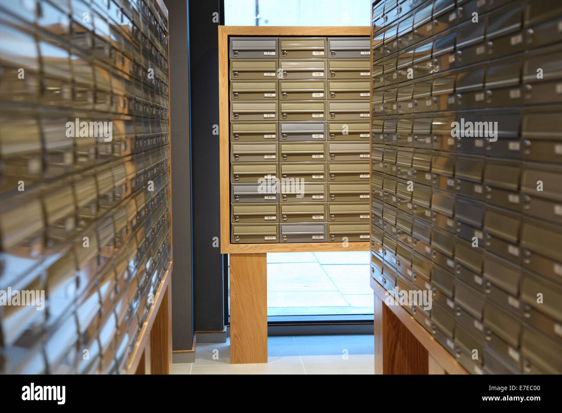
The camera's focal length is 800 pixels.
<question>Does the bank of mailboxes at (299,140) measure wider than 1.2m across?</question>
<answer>No</answer>
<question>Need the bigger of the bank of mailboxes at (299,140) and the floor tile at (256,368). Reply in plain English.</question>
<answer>The bank of mailboxes is larger.</answer>
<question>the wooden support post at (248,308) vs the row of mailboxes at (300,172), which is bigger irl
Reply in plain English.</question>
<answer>The row of mailboxes wins.</answer>
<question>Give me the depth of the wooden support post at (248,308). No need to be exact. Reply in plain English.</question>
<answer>The wooden support post at (248,308) sits about 4.3m away.</answer>
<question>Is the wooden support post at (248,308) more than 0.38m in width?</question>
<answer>No</answer>
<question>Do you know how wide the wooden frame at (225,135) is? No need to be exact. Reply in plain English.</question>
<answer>I'd put it at 1.0m.</answer>
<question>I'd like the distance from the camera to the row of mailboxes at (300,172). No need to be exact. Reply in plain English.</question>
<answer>I'd say 4.3m.</answer>
